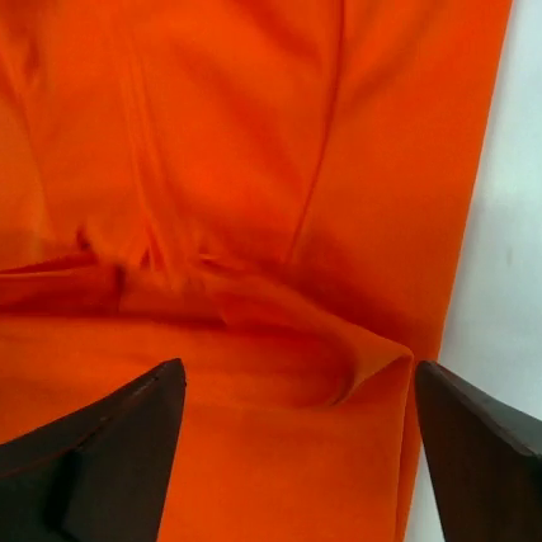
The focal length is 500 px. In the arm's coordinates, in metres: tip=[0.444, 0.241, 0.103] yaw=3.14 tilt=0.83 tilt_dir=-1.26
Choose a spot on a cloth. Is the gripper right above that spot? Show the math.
Cloth: at (221, 184)
Going straight down, the gripper lands at: (352, 338)
Gap right in the image ≈ -0.065 m
Gap up in the image ≈ 0.069 m
Image right, in the arm's axes = (cos(yaw), sin(yaw)) = (cos(3.14), sin(3.14)) = (-1.000, 0.002)
Image up, in the arm's axes = (-sin(yaw), cos(yaw)) = (-0.002, -1.000)
Move = gap right × image right + gap up × image up = -0.065 × (-1.000, 0.002) + 0.069 × (-0.002, -1.000) = (0.065, -0.069) m
Goal = tip + move = (0.444, 0.241) + (0.065, -0.069) = (0.509, 0.172) m
Distance to move = √(0.065² + (-0.069)²) = 0.095 m
Lined up (within 0.02 m)? 0.095 ≥ 0.02, so no
